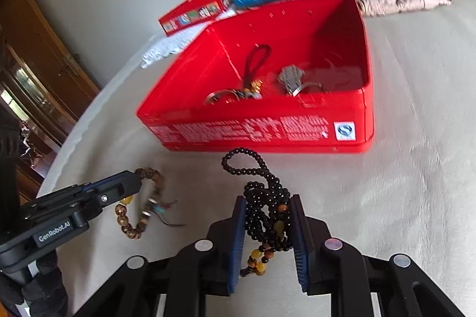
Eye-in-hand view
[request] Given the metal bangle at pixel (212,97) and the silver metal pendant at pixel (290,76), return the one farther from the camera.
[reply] The metal bangle
